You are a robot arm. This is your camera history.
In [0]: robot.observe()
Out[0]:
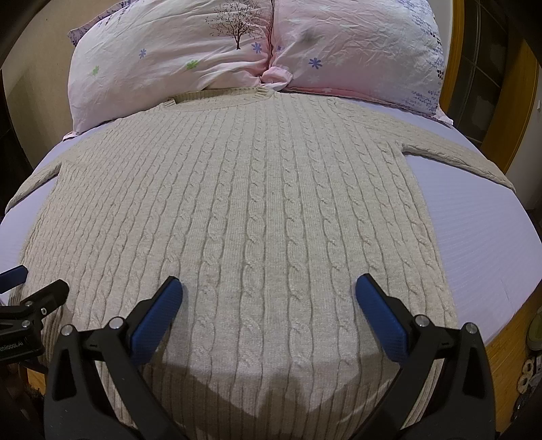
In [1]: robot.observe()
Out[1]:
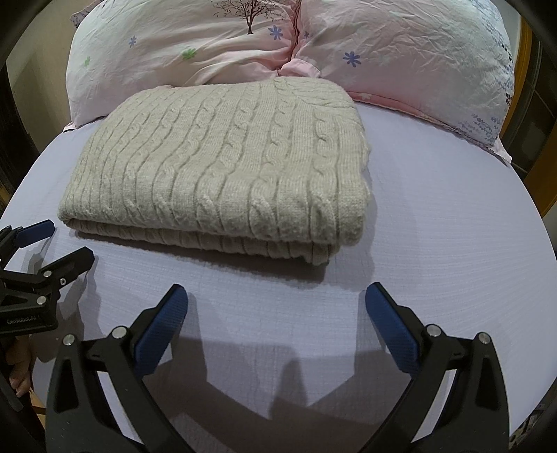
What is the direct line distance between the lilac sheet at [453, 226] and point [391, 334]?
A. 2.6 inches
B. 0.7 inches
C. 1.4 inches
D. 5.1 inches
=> D
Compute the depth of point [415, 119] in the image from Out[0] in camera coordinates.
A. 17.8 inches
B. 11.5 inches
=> B
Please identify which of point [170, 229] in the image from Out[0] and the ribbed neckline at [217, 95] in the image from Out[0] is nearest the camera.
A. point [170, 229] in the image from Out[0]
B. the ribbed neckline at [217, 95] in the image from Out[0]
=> A
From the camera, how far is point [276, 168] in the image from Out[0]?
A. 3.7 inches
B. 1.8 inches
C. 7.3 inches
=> C
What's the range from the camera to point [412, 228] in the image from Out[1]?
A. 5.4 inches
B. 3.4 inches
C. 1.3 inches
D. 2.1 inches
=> A
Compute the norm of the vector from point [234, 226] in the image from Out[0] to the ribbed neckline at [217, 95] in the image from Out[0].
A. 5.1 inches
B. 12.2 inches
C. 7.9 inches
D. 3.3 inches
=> B
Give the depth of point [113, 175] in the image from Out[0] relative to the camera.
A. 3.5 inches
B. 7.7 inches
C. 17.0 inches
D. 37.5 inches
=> B
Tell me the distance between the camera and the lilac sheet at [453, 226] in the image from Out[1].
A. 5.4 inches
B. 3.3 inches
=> A
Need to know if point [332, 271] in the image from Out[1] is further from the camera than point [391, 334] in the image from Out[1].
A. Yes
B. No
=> A
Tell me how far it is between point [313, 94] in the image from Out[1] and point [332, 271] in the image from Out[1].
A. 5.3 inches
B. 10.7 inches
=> A
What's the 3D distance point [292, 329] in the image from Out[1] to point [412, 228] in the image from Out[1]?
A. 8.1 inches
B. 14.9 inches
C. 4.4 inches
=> C
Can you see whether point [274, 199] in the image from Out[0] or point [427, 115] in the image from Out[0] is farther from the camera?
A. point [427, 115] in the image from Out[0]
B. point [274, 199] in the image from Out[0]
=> A
